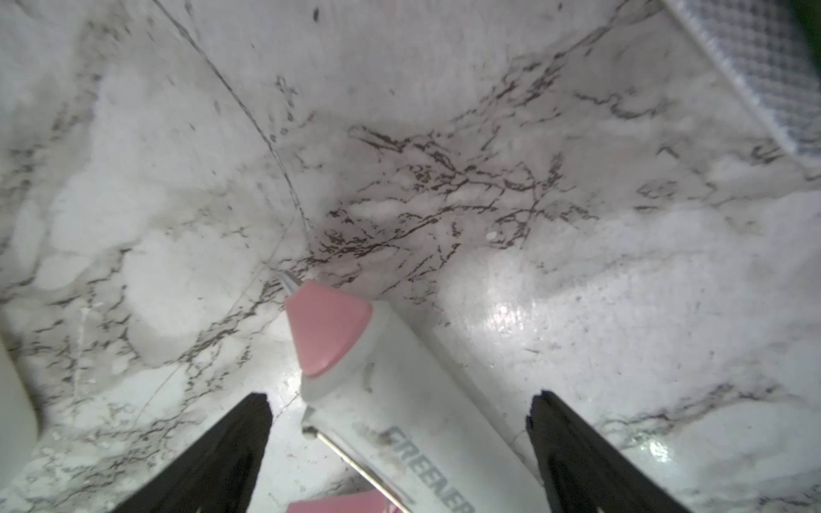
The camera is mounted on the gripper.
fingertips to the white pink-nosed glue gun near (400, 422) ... 0.5 centimeters.
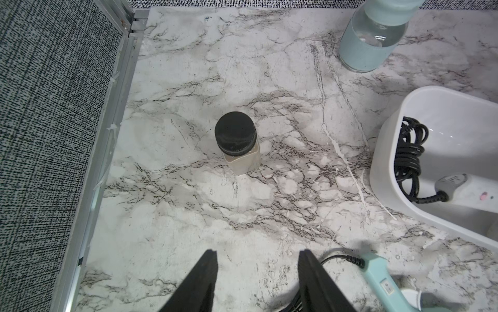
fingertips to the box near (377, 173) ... 21.1 centimeters.
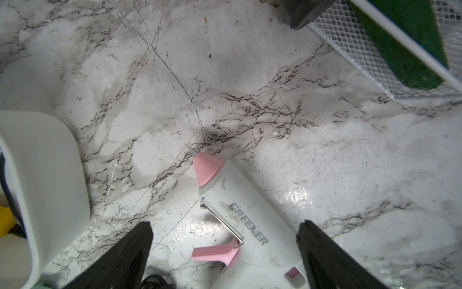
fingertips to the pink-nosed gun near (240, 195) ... 4.4 centimeters.
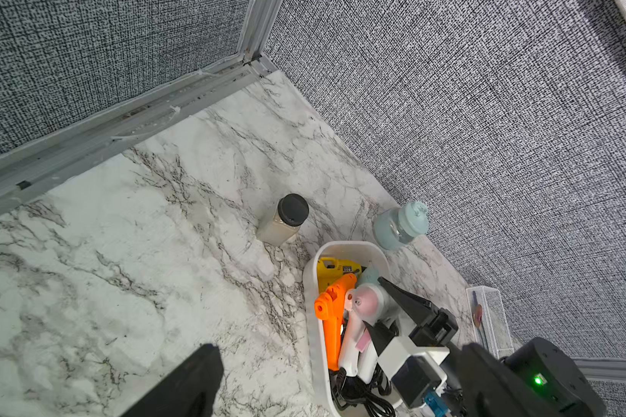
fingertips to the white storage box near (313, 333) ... 31.0 centimeters.
